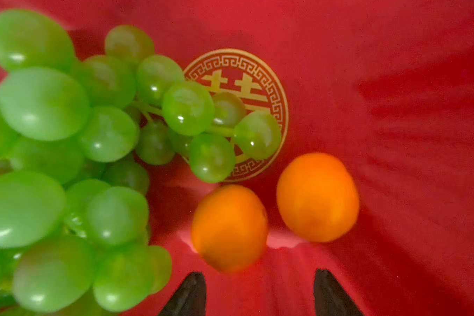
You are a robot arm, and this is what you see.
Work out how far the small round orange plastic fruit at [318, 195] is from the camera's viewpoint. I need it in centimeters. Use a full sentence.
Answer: Looking through the camera, the small round orange plastic fruit at [318, 195] is about 8.3 cm away.
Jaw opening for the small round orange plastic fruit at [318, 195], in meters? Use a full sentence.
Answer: Width-wise, the small round orange plastic fruit at [318, 195] comes in at 0.029 m.
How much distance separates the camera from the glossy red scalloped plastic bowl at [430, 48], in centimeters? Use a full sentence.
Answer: The glossy red scalloped plastic bowl at [430, 48] appears at a camera distance of 8.1 cm.
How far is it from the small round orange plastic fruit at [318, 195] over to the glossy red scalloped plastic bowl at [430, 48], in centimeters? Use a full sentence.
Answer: A straight line from the small round orange plastic fruit at [318, 195] to the glossy red scalloped plastic bowl at [430, 48] would be 6.1 cm long.
